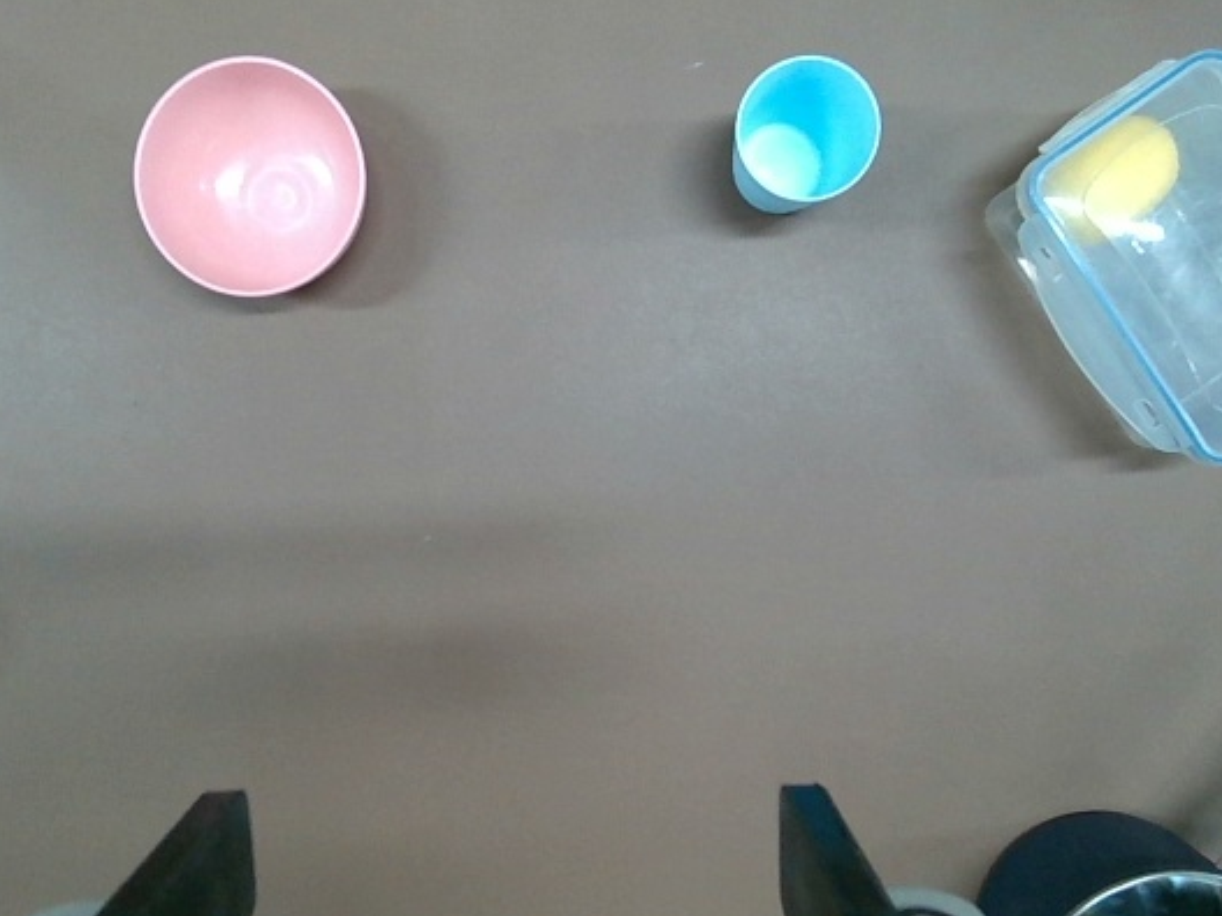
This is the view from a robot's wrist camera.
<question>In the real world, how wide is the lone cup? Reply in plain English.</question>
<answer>0.082 metres or so.</answer>
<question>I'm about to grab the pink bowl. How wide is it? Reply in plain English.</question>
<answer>Just about 0.136 metres.</answer>
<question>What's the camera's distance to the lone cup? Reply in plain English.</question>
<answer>The depth is 0.544 metres.</answer>
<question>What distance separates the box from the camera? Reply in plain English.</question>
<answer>Maybe 0.500 metres.</answer>
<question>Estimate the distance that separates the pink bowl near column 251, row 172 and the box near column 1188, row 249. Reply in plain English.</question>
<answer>It comes to 0.551 metres.</answer>
